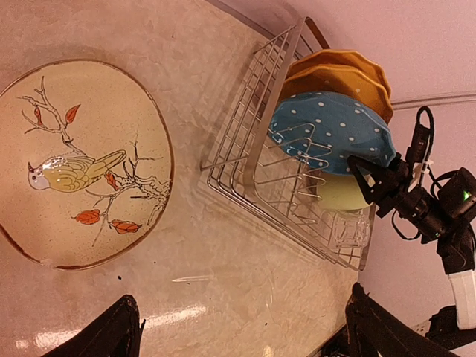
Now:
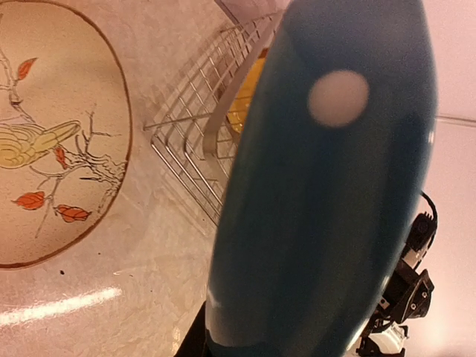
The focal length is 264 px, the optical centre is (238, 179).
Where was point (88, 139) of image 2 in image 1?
[134, 164]
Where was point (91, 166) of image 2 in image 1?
[140, 187]
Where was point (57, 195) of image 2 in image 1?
[111, 212]
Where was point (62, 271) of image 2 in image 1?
[120, 276]
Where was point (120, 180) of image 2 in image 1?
[166, 196]
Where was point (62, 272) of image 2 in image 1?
[119, 277]
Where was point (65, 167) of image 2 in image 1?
[116, 189]
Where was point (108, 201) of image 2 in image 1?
[157, 215]
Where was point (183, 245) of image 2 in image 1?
[242, 255]
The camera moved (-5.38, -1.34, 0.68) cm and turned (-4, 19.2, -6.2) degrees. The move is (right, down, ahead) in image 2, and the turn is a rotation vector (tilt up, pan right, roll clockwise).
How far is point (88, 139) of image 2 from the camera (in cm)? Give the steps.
In image 1: (134, 164)
Lens distortion: too large to triangulate
Estimated depth ≈ 20.2 cm
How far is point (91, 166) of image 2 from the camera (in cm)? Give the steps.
In image 1: (140, 187)
Lens distortion: too large to triangulate
Estimated depth ≈ 20.7 cm
